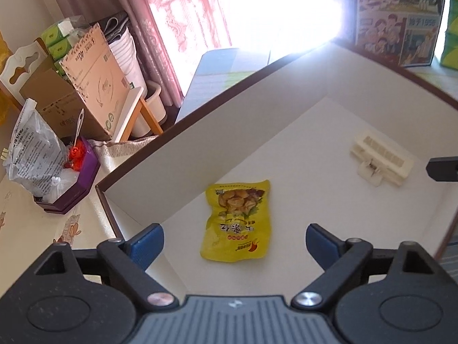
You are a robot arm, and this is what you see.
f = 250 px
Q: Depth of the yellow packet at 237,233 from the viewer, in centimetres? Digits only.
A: 27.4
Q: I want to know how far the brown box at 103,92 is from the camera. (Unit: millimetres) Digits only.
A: 952
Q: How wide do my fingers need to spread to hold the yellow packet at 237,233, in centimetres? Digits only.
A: 7.1
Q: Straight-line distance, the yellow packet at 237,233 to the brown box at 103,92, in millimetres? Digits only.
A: 972
